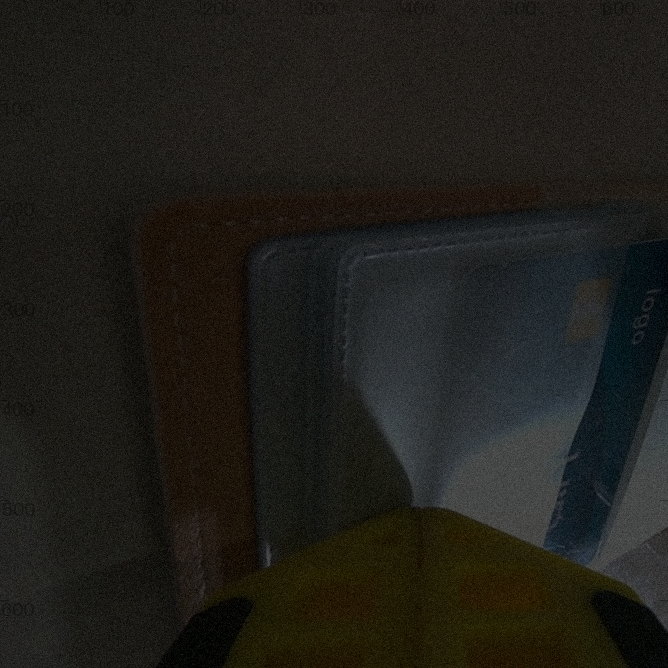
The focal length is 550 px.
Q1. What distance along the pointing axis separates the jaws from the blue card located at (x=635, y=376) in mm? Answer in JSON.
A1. {"result_mm": 32}

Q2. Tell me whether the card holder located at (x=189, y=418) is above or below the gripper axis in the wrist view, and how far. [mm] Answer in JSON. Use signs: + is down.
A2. {"down_mm": -32}

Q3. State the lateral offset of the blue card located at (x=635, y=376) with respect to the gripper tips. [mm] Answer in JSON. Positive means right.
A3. {"right_mm": 45}

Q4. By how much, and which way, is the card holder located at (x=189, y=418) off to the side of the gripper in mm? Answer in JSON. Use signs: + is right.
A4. {"right_mm": -30}

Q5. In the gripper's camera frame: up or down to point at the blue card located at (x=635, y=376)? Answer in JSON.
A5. {"result": "up"}

